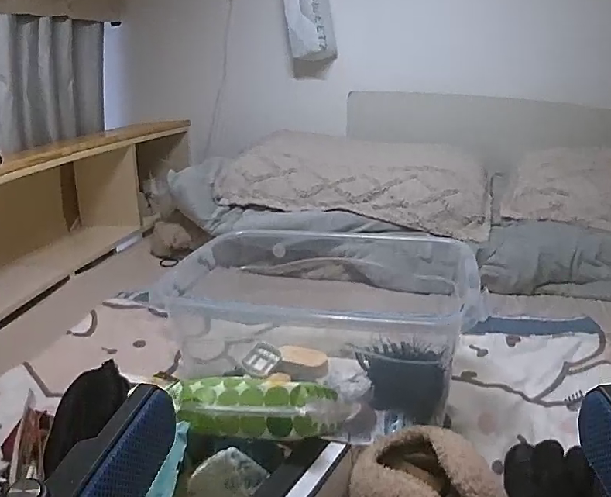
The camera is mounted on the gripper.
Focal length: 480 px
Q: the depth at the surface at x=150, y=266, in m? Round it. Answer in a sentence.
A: Looking through the camera, the surface at x=150, y=266 is about 1.16 m away.
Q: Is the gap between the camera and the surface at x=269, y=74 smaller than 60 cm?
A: nope
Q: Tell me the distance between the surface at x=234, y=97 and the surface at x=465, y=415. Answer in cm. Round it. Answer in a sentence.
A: The real-world distance between the surface at x=234, y=97 and the surface at x=465, y=415 is approximately 128 cm.
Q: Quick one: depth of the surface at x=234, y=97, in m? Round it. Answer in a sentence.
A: From the viewpoint of this photo, the surface at x=234, y=97 is 1.53 m away.
